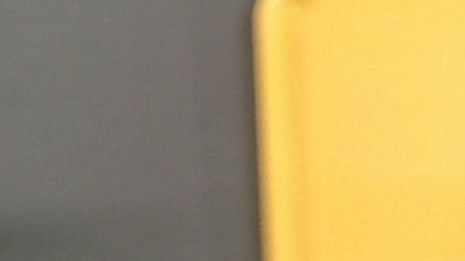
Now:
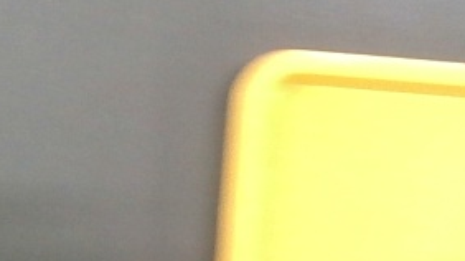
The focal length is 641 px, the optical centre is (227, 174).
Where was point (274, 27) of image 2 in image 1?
out of view
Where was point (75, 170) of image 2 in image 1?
[128, 100]
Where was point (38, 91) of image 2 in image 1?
[90, 36]
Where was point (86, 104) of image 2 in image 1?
[131, 42]
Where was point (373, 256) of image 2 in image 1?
[392, 144]
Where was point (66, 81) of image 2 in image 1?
[112, 24]
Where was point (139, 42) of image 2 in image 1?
out of view
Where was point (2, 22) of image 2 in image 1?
out of view
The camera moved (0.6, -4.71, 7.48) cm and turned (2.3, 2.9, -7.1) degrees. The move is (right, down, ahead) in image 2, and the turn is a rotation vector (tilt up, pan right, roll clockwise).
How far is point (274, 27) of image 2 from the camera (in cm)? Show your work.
In image 1: out of view, so can't triangulate
Estimated depth ≈ 42.2 cm
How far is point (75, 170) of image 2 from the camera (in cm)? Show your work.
In image 1: (128, 100)
Lens distortion: small
Without the rotation = (128, 100) rotated by (-2.3, -2.9, 7.1) degrees = (103, 112)
Shift in y = 112 − 170 = -58 px
Pixels from centre = 112 − 174 = -62 px
Depth = (focal length × move down − pixels from centre × move ahead) / shift = (641 × (-4.71) − (-62) × 7.48) / (-58) = (-3019.11 − (-463.76)) / (-58) = -2555.35 / (-58) = 44.1 cm
